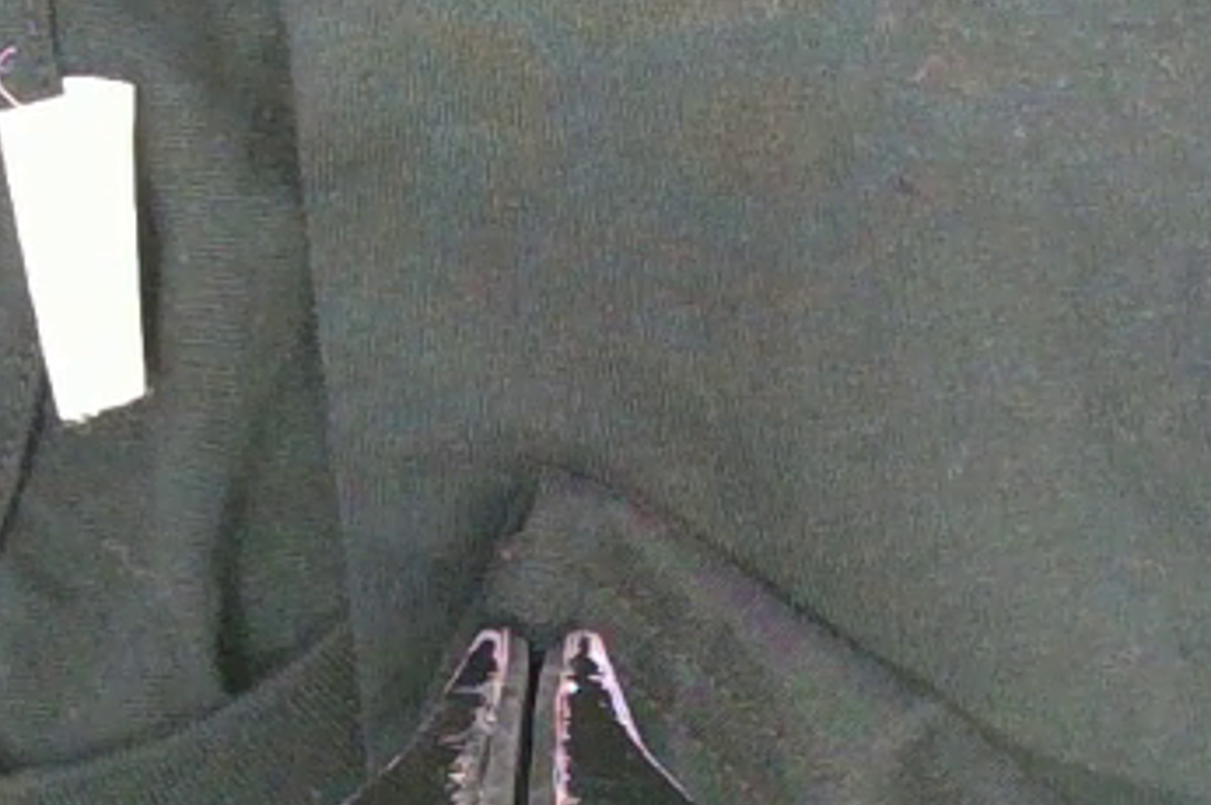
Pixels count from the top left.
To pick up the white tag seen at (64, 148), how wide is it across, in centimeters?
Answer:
1.2
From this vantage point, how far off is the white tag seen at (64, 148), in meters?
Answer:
0.140
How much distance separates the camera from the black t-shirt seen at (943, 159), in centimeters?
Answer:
15.4
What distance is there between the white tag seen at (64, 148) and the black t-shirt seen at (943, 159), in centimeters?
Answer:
9.5
